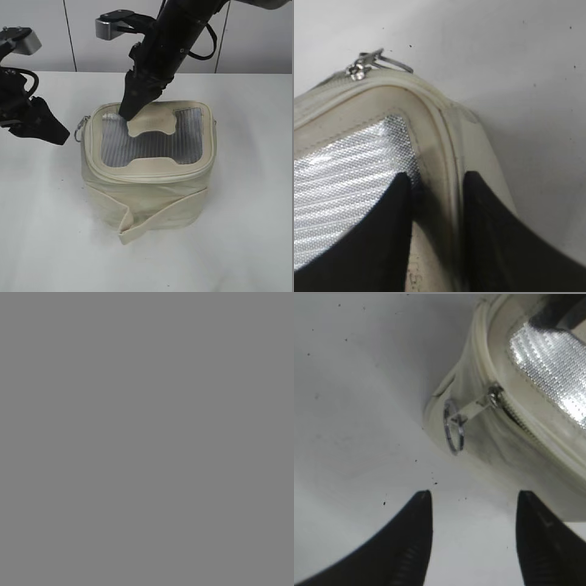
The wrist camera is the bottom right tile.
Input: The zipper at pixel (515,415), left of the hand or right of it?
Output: Right
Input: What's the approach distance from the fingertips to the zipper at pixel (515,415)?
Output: 0.025 m
